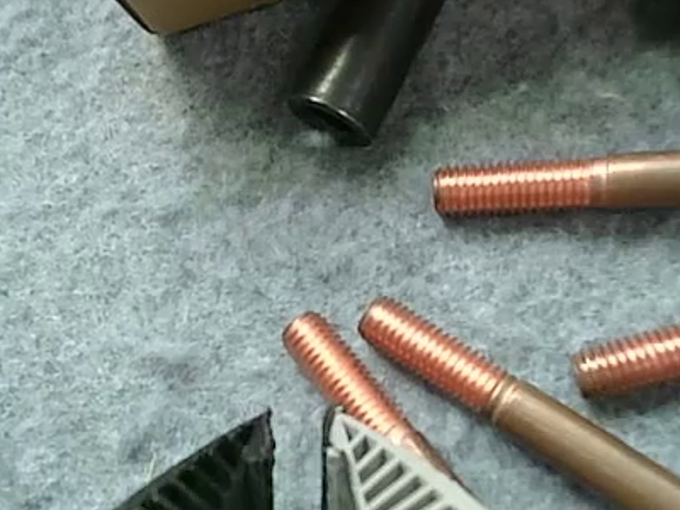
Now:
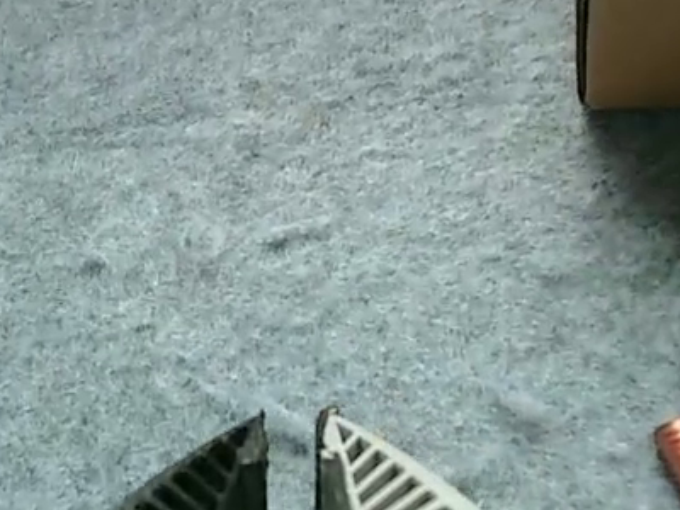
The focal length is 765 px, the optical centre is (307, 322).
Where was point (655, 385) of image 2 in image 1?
[280, 292]
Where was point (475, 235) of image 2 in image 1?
[89, 194]
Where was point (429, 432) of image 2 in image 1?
[95, 404]
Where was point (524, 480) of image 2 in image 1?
[189, 421]
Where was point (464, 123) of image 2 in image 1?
[53, 82]
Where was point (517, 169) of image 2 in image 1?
[112, 116]
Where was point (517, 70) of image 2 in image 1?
[90, 13]
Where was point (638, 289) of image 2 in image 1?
[245, 205]
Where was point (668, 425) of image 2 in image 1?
[289, 329]
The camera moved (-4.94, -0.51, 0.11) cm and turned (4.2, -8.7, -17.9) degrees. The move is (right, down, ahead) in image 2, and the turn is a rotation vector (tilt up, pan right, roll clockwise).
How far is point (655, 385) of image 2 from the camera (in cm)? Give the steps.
Match in image 1: (280, 292)
Lens distortion: small
Without the rotation = (280, 292) rotated by (-4.2, 8.7, 17.9) degrees = (397, 359)
Shift in x = 397 - 655 = -258 px
Pixels from centre = 397 - 307 = 90 px
Depth = (focal length * move right - pixels from centre * move ahead) / shift = (765 * (-4.94) - 90 * 0.11) / (-258) = (-3779.1 - 9.9) / (-258) = -3789 / (-258) = 14.7 cm
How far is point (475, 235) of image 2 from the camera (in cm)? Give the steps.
Match in image 1: (89, 194)
Lens distortion: small
Without the rotation = (89, 194) rotated by (-4.2, 8.7, 17.9) degrees = (249, 212)
Shift in x = 249 - 475 = -226 px
Pixels from centre = 249 - 307 = -58 px
Depth = (focal length * move right - pixels from centre * move ahead) / shift = (765 * (-4.94) - (-58) * 0.11) / (-226) = (-3779.1 - (-6.38)) / (-226) = -3772.72 / (-226) = 16.7 cm
